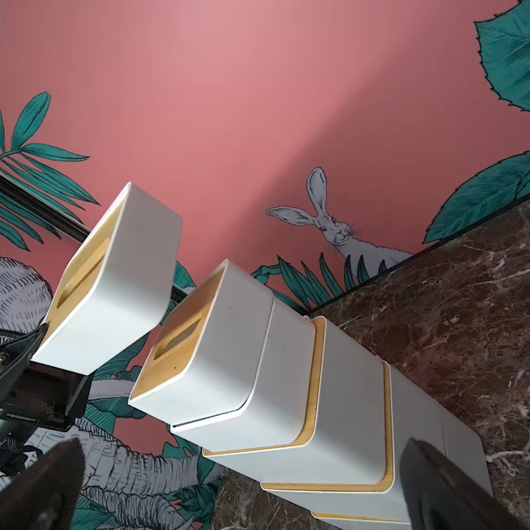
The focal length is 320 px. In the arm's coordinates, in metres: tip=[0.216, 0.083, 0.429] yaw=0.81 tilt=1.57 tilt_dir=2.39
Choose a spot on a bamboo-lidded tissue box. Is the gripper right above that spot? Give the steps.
Bamboo-lidded tissue box: at (110, 301)
Spot straight below the gripper: right of the image
Offset right in the image: about -0.081 m
Offset up in the image: about 0.131 m
Image right, in the arm's axes = (cos(yaw), sin(yaw)) = (cos(0.81), sin(0.81)) = (0.689, 0.724)
Image up, in the arm's axes = (-sin(yaw), cos(yaw)) = (-0.724, 0.689)
Move = offset right * image right + offset up * image up = -0.081 * (0.689, 0.724) + 0.131 * (-0.724, 0.689) = (-0.151, 0.032) m
Goal = tip + move = (0.216, 0.083) + (-0.151, 0.032) = (0.065, 0.115) m
Distance to move = sqrt((-0.151)^2 + 0.032^2) = 0.154 m
Lined up (within 0.02 m)? 0.154 >= 0.02, so no
